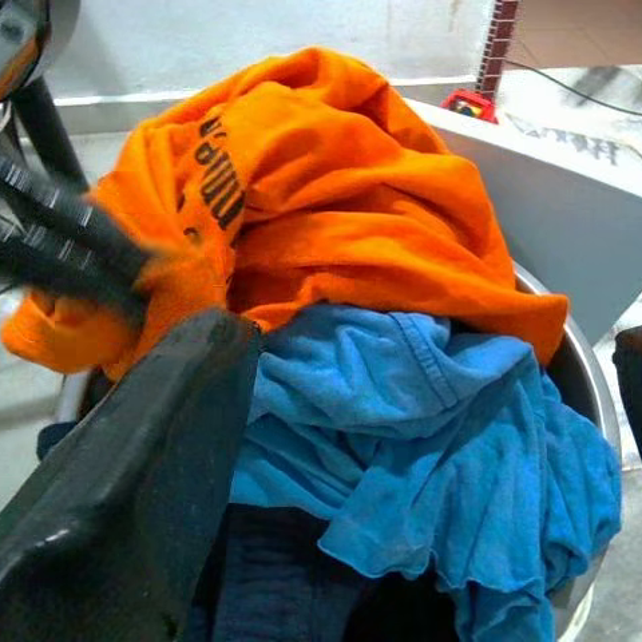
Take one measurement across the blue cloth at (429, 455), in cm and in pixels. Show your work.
Physical size ≈ 12.3 cm
Opposite edges: (360, 571), (502, 337)
Size in pixels = √((502 - 360)² + (571 - 337)²) = 274 px
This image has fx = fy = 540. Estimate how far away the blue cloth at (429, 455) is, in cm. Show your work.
Distance = focal length · physical size / size in pixels = 540 · 12.3 / 274 = 24.2 cm
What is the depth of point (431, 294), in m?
0.250
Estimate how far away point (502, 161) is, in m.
0.376
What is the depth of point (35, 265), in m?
0.192
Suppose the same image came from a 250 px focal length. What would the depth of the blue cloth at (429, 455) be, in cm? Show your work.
Distance = focal length · physical size / size in pixels = 250 · 12.3 / 274 = 11.2 cm
